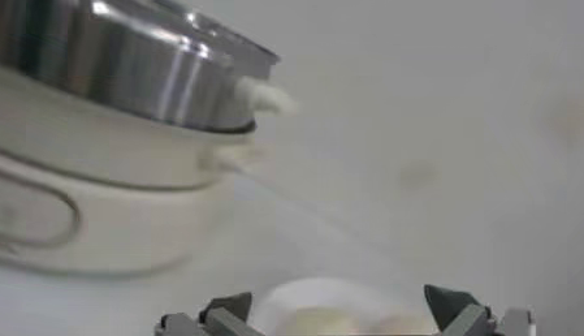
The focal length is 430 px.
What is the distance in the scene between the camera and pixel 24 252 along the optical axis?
0.32 metres

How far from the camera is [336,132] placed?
2.309ft

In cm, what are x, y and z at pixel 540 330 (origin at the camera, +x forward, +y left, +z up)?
(64.7, -40.1, -26.1)

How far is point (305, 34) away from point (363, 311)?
1.493 ft

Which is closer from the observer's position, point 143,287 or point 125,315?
point 125,315

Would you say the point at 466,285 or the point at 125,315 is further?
the point at 466,285

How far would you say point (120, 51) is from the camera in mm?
291

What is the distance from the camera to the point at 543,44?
61.6cm

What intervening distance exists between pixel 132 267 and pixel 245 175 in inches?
15.41

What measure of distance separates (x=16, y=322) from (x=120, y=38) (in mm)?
198

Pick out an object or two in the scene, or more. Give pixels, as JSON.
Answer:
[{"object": "bun", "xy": [320, 323]}]

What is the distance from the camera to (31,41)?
0.897ft

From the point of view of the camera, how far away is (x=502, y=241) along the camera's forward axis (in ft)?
2.13

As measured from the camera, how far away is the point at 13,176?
0.30 meters

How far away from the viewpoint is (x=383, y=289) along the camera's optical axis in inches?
26.81

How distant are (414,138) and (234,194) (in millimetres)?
294

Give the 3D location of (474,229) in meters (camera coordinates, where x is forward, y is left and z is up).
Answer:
(0.659, -0.290, -0.098)

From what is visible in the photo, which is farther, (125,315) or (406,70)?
(406,70)
